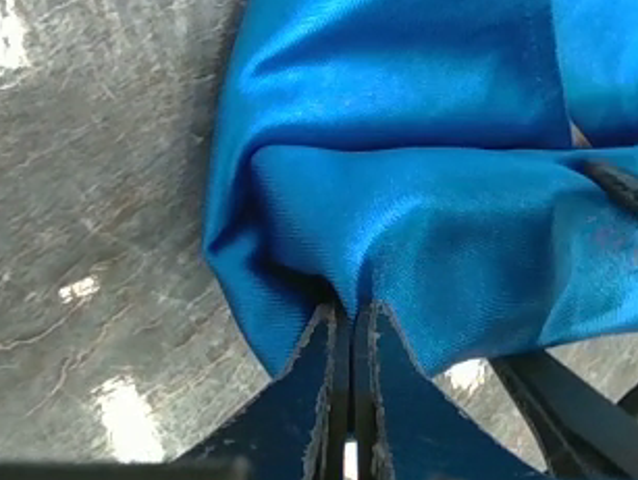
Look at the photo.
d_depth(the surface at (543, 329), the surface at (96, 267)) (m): 0.066
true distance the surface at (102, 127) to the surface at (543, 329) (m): 0.129
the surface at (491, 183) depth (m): 0.190
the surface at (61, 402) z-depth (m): 0.155
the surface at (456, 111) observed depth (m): 0.190
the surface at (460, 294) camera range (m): 0.192
